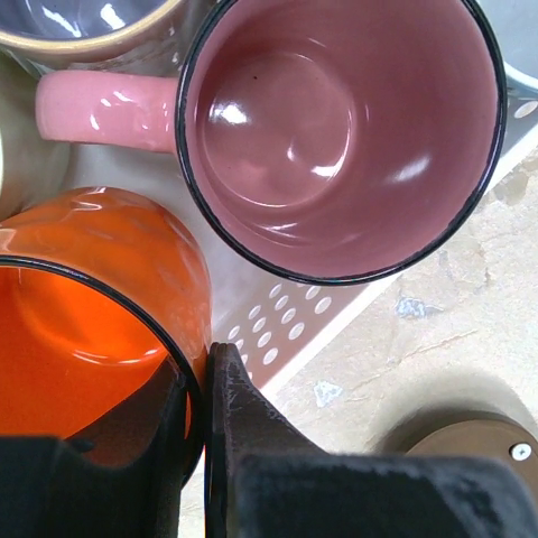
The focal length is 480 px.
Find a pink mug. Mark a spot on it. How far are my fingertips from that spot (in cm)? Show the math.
Where the fingertips would meet: at (208, 355), depth ≈ 14.8 cm
Pink mug: at (360, 159), depth ≈ 18.6 cm
Forward = object depth - fingertip depth = 18.6 - 14.8 = 3.8 cm
Right of the fingertips ≈ 5.7 cm
Down from the fingertips ≈ -6.9 cm
Distance = √(forward² + right² + down²) = √(3.8² + 5.7² + (-6.9)²) = 9.7 cm
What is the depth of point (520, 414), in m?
0.30
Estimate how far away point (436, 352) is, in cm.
28.4
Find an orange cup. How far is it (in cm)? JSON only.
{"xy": [29, 330], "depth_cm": 17.5}
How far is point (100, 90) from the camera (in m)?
0.13
